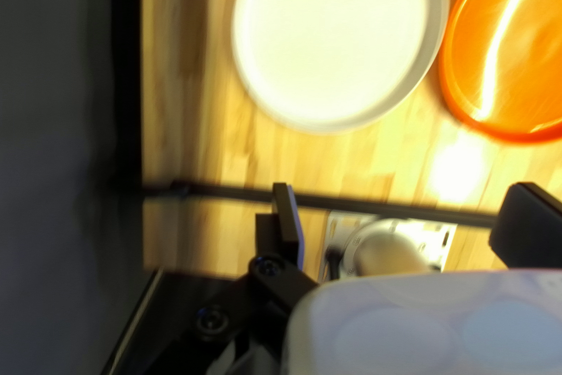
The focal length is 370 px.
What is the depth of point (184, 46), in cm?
48.3
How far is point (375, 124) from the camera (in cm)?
50.2
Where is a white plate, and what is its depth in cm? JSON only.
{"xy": [335, 56], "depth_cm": 47.2}
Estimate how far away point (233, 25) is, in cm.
44.8
